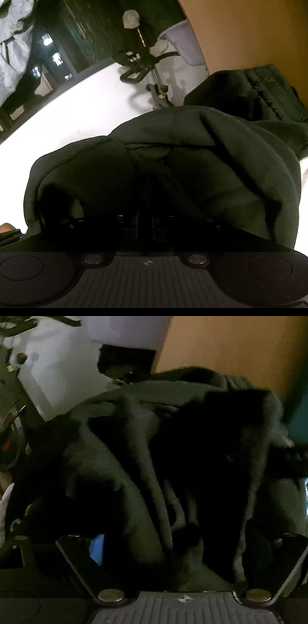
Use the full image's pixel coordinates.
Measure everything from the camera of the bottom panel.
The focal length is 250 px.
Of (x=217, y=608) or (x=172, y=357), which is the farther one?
(x=172, y=357)

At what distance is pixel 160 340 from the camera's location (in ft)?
2.120

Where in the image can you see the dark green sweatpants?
(149, 448)

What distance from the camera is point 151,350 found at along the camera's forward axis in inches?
27.34

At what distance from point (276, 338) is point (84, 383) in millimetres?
1114

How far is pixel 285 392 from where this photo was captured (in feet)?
1.321

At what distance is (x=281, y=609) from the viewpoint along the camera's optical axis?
51mm

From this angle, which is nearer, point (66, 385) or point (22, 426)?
point (22, 426)

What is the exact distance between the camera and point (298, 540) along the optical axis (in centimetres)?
8.3

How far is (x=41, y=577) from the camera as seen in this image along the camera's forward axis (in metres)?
0.067

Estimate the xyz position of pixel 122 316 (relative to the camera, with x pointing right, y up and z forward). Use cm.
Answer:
(-10.2, 42.8, 61.2)

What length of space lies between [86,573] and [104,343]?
30.25 inches

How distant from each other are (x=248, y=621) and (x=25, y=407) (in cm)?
113.7

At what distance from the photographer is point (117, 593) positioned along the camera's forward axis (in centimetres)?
6.3

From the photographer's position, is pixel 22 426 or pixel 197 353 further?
pixel 22 426

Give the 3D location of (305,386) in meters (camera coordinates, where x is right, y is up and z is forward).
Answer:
(0.262, 0.147, 0.364)

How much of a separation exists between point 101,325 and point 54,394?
77.2 cm

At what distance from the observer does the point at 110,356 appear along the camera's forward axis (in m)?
0.761
